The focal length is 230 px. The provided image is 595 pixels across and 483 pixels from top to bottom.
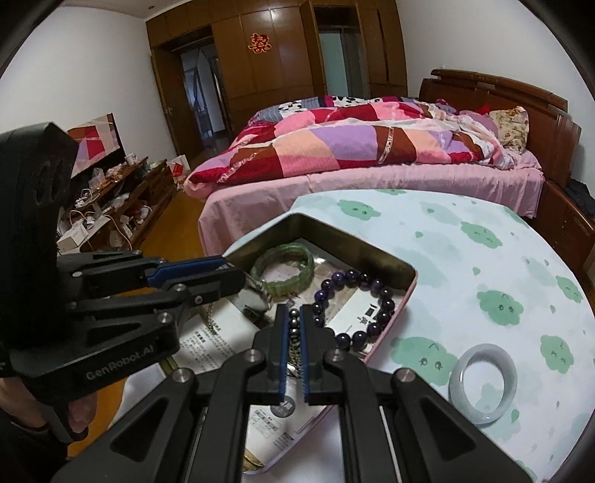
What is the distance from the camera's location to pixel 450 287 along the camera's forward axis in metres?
0.196

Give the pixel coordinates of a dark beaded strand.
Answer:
(295,327)

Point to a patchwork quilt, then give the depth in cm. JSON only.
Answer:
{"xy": [353, 141], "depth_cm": 76.1}

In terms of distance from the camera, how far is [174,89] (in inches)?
95.97

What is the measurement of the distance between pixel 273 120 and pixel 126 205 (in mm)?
1244

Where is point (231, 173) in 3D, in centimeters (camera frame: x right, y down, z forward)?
(-21.7, -29.7, 79.2)

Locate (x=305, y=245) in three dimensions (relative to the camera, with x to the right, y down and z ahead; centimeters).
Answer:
(1.7, -0.9, 26.3)

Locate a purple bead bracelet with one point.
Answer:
(387,305)

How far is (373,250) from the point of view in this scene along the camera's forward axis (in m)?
0.199

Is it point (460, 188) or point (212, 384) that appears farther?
point (460, 188)

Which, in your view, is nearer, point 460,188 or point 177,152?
point 460,188

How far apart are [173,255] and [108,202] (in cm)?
69.2

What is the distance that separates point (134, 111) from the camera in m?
1.725

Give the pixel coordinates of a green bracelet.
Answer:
(294, 284)

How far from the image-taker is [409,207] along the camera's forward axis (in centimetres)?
30.2

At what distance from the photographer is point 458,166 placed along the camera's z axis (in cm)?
75.6

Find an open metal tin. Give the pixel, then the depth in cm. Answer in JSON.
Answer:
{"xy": [353, 242], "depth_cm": 21.2}

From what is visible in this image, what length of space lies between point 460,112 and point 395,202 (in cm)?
158.0

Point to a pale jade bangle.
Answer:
[483, 383]

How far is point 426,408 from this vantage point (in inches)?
1.98

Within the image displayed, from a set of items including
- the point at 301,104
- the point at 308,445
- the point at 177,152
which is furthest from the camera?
the point at 177,152

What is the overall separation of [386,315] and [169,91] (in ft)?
12.079

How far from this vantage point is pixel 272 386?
68 mm
